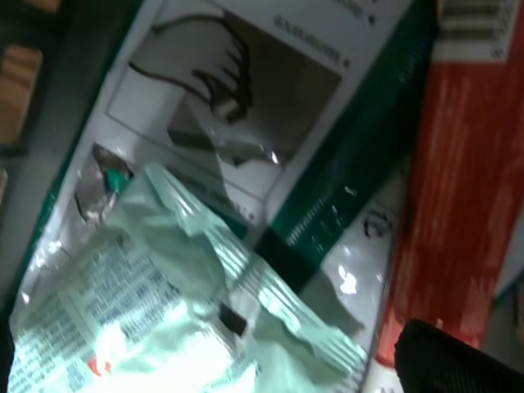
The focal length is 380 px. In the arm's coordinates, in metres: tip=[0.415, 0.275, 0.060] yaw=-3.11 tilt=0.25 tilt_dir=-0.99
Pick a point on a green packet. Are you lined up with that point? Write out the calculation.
Green packet: at (167, 328)
Where the gripper would land: (208, 328)
Error right in the image ~ -0.011 m
Error up in the image ~ -0.001 m
Image right, in the arm's axes = (cos(yaw), sin(yaw)) = (cos(-3.11), sin(-3.11)) = (-1.000, -0.032)
Image up, in the arm's axes = (-sin(yaw), cos(yaw)) = (0.032, -1.000)
Move = error right * image right + error up * image up = -0.011 * (-1.000, -0.032) + (-0.001) * (0.032, -1.000) = (0.011, 0.001) m
New position = tip + move = (0.415, 0.275) + (0.011, 0.001) = (0.426, 0.276) m
Distance to move = sqrt(0.011**2 + 0.001**2) = 0.011 m
Lined up (within 0.02 m)? 0.011 < 0.02, so yes
